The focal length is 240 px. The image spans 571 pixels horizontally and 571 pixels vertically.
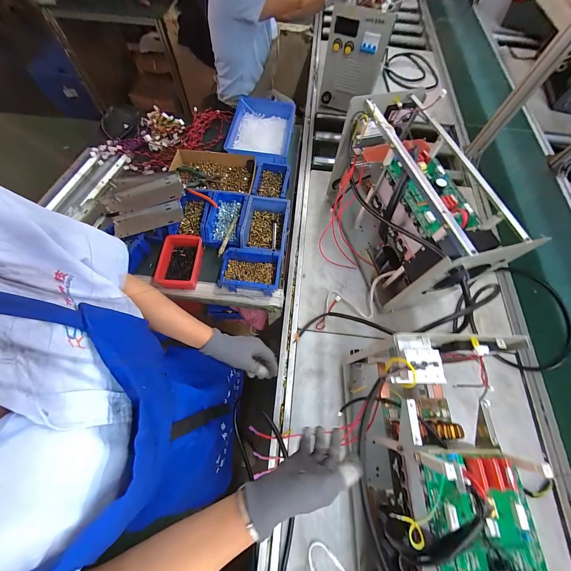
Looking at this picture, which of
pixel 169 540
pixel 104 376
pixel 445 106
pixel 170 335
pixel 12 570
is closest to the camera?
pixel 12 570

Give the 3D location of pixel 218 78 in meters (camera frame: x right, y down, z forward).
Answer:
(-0.299, -0.928, 1.092)

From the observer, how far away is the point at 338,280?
2.369 ft

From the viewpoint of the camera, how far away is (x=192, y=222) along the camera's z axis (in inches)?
27.86

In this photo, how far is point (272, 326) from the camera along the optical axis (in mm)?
814

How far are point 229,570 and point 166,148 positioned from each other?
145.8 cm

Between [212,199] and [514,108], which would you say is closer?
[212,199]

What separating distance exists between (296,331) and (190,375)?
0.284 m

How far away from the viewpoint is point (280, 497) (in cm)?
31.1

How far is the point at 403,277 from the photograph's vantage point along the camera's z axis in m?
0.640

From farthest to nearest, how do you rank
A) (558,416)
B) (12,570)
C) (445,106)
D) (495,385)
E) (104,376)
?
(445,106)
(558,416)
(495,385)
(104,376)
(12,570)

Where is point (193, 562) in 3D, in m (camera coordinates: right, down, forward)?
(-0.105, 0.316, 0.278)

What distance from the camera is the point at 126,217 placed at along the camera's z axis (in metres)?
0.643

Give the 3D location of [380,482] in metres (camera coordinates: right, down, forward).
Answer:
(0.199, 0.415, 0.514)

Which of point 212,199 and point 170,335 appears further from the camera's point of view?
point 212,199

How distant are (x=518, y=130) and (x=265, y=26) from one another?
1107mm

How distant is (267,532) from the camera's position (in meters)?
0.300

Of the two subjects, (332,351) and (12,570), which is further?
(332,351)

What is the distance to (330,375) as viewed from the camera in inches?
24.30

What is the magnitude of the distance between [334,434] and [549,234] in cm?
100.7

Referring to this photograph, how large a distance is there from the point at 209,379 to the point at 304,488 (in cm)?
28.5

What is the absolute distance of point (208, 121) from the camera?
0.890 meters

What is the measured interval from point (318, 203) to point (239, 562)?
126.7 centimetres
